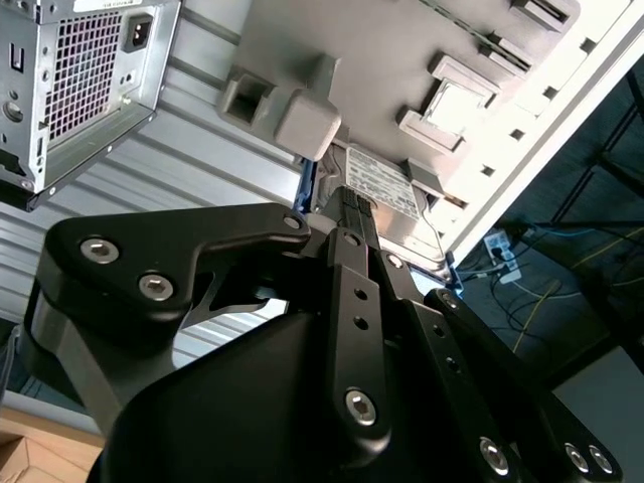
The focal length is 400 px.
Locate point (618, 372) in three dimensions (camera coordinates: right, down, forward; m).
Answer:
(1.180, 0.529, 1.560)

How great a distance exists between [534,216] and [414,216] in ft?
3.941

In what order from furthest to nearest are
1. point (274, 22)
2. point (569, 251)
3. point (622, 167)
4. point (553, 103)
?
point (569, 251), point (622, 167), point (553, 103), point (274, 22)

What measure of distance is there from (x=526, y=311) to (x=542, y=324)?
0.102 metres

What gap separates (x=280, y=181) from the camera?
388 millimetres

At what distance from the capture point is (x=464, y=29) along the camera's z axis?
0.983ft

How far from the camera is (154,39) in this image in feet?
1.018

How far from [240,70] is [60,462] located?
42.21 inches

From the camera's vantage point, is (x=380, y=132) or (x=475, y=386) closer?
(x=475, y=386)

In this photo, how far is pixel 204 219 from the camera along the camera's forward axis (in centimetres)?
9.6

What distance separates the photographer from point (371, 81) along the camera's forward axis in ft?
1.063

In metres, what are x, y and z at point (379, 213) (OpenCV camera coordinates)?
(0.039, -0.017, 0.261)

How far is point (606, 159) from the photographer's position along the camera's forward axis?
1.167 m

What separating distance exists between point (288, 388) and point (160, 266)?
0.109ft

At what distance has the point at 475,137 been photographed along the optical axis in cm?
34.5

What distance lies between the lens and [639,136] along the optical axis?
1128 mm

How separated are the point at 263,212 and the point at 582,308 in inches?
69.27

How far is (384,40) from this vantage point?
307 millimetres

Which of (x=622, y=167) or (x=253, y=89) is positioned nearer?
(x=253, y=89)

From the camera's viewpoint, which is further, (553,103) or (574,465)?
(553,103)

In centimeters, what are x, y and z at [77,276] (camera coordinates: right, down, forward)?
(-4.1, 0.6, 6.6)

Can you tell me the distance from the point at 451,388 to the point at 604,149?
1383mm

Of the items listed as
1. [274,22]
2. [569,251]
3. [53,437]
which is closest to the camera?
[274,22]
